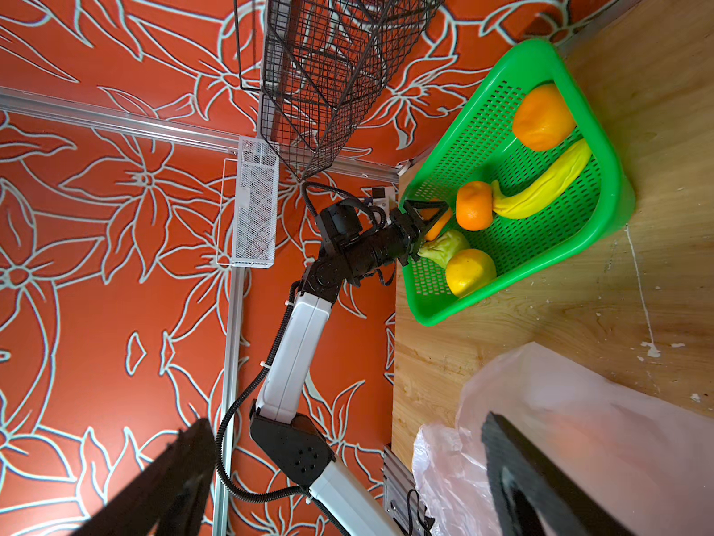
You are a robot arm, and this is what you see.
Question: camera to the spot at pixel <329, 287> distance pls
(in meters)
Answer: 0.481 m

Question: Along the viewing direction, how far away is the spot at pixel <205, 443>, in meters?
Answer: 0.088 m

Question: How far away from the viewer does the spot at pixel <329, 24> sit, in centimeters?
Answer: 41.3 cm

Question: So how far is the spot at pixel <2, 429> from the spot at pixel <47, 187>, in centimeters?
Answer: 45.7 cm

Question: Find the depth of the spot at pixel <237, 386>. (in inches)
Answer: 28.6 in

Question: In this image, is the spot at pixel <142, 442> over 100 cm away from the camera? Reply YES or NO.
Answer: NO

